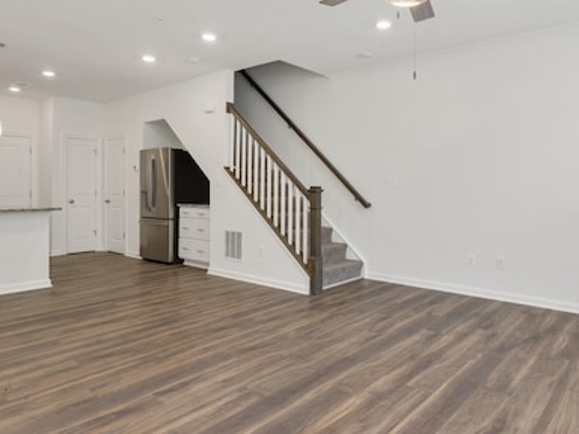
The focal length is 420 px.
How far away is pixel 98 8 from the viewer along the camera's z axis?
4.02 m

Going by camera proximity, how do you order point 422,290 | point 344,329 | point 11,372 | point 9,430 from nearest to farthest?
point 9,430 → point 11,372 → point 344,329 → point 422,290

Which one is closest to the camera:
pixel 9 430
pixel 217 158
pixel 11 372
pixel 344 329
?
pixel 9 430

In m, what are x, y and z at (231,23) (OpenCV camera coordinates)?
(-0.55, -1.93, 4.20)

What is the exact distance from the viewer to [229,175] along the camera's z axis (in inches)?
232

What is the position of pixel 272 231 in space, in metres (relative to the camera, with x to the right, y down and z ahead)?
(-0.18, 0.17, 5.40)

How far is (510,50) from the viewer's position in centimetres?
414

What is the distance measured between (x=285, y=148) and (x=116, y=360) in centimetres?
418

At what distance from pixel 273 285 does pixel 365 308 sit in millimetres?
1434

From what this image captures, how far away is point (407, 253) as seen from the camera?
17.1ft

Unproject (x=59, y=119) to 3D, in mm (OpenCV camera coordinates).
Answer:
(-4003, -1755, 8082)

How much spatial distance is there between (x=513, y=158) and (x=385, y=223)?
1.82 metres

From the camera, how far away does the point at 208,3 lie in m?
3.78

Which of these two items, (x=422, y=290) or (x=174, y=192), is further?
(x=174, y=192)

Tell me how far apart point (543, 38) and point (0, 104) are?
8527 millimetres

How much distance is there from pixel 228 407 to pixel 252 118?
5.39 meters

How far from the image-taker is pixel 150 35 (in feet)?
15.3

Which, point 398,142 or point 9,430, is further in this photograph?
point 398,142

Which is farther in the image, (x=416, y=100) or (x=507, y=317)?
(x=416, y=100)

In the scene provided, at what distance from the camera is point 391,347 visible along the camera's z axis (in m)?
3.22

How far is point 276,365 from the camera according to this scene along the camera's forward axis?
3.00 metres

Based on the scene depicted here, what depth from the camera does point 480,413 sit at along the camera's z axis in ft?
7.36

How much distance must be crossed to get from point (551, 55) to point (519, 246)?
2013 millimetres
